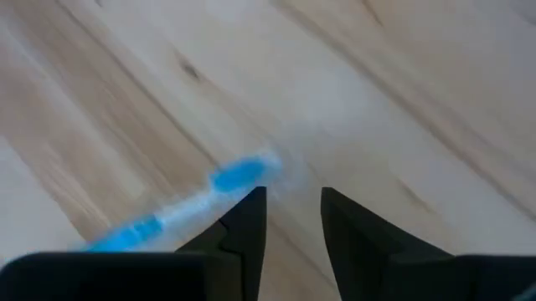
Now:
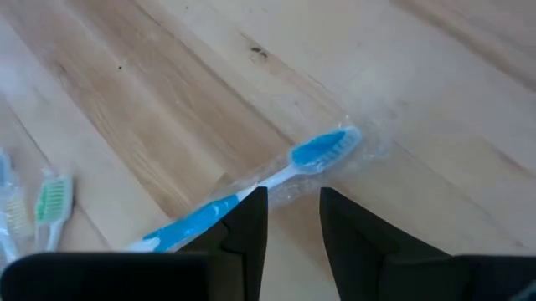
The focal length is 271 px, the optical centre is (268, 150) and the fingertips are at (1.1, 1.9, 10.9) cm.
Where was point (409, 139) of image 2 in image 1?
[325, 168]
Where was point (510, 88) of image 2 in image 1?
[415, 129]
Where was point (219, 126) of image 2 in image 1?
[144, 142]
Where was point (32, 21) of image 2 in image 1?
out of view
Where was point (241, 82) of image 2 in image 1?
[171, 100]
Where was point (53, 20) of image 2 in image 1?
out of view
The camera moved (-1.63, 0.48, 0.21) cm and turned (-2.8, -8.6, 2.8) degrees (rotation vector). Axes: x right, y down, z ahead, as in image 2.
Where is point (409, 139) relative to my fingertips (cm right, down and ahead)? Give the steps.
In image 1: (325, 168)
Lens distortion: small
With the camera's turn undone = (325, 168) rotated by (2.8, 8.6, -2.8) degrees = (370, 151)
Disparity in x = 370 - 409 = -39 px
Pixels from centre = 370 - 268 = 102 px
Depth = (focal length * move right - pixels from centre * move ahead) / disparity = (271 * (-1.63) - 102 * 0.21) / (-39) = (-441.73 - 21.42) / (-39) = -463.15 / (-39) = 11.9 cm
Right of the camera = (x - centre x) * depth / focal length = (409 - 268) * 11.9 / 271 = 6.2 cm
Down from the camera = (y - centre y) * depth / focal length = (139 - 150) * 11.9 / 271 = -0.5 cm
From the fingertips = (right, down, depth) - fingertips = (6.2, -0.5, 11.9) - (1.1, 1.9, 10.9) = (5.1, -2.4, 1.0) cm
Between the fingers? no
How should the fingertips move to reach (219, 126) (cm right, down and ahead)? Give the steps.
In image 1: (144, 142)
Lens distortion: small
With the camera's turn undone = (144, 142) rotated by (2.8, 8.6, -2.8) degrees = (190, 134)
Disparity in x = 190 - 219 = -29 px
Pixels from centre = 190 - 268 = -78 px
Depth = (focal length * move right - pixels from centre * move ahead) / disparity = (271 * (-1.63) - (-78) * 0.21) / (-29) = (-441.73 - (-16.38)) / (-29) = -425.35 / (-29) = 14.7 cm
Right of the camera = (x - centre x) * depth / focal length = (219 - 268) * 14.7 / 271 = -2.7 cm
Down from the camera = (y - centre y) * depth / focal length = (126 - 150) * 14.7 / 271 = -1.3 cm
From the fingertips = (right, down, depth) - fingertips = (-2.7, -1.3, 14.7) - (1.1, 1.9, 10.9) = (-3.8, -3.2, 3.8) cm
Between the fingers? no
